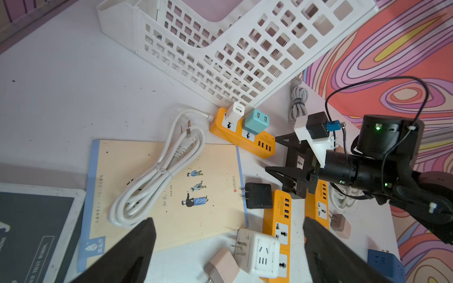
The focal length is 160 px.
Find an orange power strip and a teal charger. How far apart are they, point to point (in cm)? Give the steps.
Orange power strip: at (277, 215), depth ≈ 32.7 cm
Teal charger: at (255, 123), depth ≈ 32.1 cm
Offset in the image plane ≈ 18.4 cm
Depth offset = 32.7 − 32.1 = 0.6 cm
Straight-line distance = √(offset in the image plane² + depth offset²) = √(18.4² + 0.6²) = 18.4 cm
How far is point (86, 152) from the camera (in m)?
0.233
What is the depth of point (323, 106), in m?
0.615
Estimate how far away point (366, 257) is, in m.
0.468
